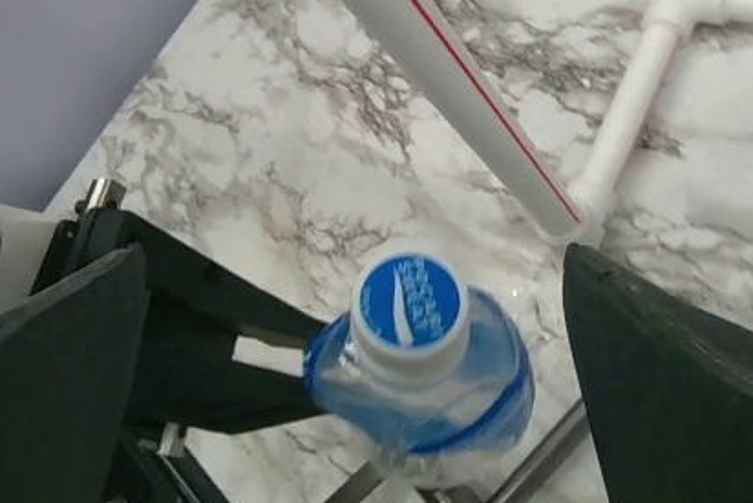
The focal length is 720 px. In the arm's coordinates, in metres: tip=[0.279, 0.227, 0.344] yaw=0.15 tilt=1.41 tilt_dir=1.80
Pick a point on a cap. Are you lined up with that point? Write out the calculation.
Cap: at (408, 311)
Spot straight below the gripper: (420, 309)
Error right in the image ≈ -0.003 m
Error up in the image ≈ -0.001 m
Image right, in the arm's axes = (cos(yaw), sin(yaw)) = (cos(0.15), sin(0.15)) = (0.989, 0.149)
Image up, in the arm's axes = (-sin(yaw), cos(yaw)) = (-0.149, 0.989)
Move = error right × image right + error up × image up = -0.003 × (0.989, 0.149) + (-0.001) × (-0.149, 0.989) = (-0.003, -0.001) m
Target = tip + move = (0.279, 0.227) + (-0.003, -0.001) = (0.276, 0.226) m
Distance to move = √((-0.003)² + (-0.001)²) = 0.003 m
Lined up (within 0.02 m)? 0.003 < 0.02, so yes
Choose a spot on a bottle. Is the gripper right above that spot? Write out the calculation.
Bottle: at (424, 366)
Spot straight below the gripper: (420, 309)
Error right in the image ≈ -0.004 m
Error up in the image ≈ -0.012 m
Image right, in the arm's axes = (cos(yaw), sin(yaw)) = (cos(0.15), sin(0.15)) = (0.989, 0.149)
Image up, in the arm's axes = (-sin(yaw), cos(yaw)) = (-0.149, 0.989)
Move = error right × image right + error up × image up = -0.004 × (0.989, 0.149) + (-0.012) × (-0.149, 0.989) = (-0.002, -0.012) m
Target = tip + move = (0.279, 0.227) + (-0.002, -0.012) = (0.277, 0.215) m
Distance to move = √((-0.002)² + (-0.012)²) = 0.012 m
Lined up (within 0.02 m)? 0.012 < 0.02, so yes
